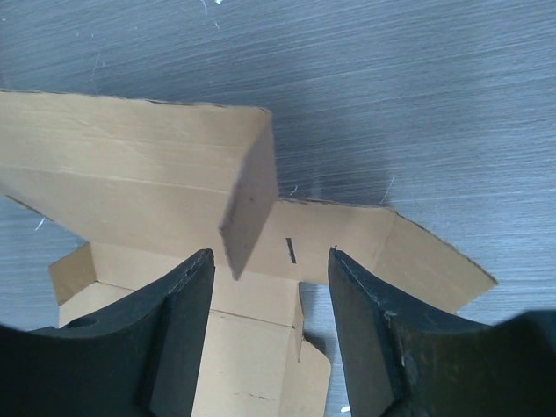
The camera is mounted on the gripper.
Determine whether the spot at pixel (x=383, y=56) or the spot at pixel (x=379, y=394) is closer to the camera. The spot at pixel (x=379, y=394).
How far is the spot at pixel (x=35, y=39) away from the spot at pixel (x=24, y=129)? Round it. About 31 centimetres.
From this vantage point, how far off is the spot at pixel (x=35, y=39)? Round it. About 41 centimetres.
What's the distance to the spot at pixel (x=78, y=193) from the camera position? Round it. About 25 centimetres.
I'm checking: the spot at pixel (x=290, y=34) further than 65 centimetres from the camera? No.
Which of the spot at pixel (x=24, y=129) and the spot at pixel (x=433, y=75) is the camera farther from? The spot at pixel (x=433, y=75).
Give the 3D distance separating the spot at pixel (x=290, y=34) and the spot at pixel (x=78, y=193). Round it. About 24 centimetres.
